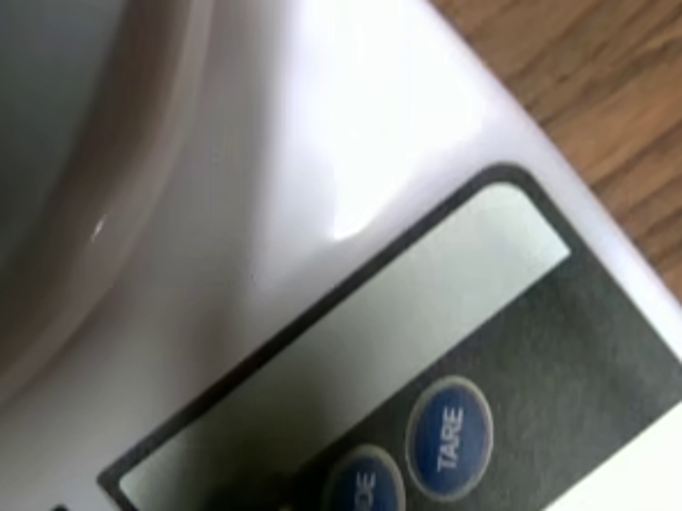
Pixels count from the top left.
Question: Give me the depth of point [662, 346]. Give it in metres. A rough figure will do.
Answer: 0.10

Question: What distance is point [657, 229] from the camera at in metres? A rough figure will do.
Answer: 0.12

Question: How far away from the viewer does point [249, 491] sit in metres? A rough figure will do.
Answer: 0.10

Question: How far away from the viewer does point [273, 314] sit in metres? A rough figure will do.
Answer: 0.10

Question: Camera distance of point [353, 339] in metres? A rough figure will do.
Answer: 0.10

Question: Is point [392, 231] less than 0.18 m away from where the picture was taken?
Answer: yes

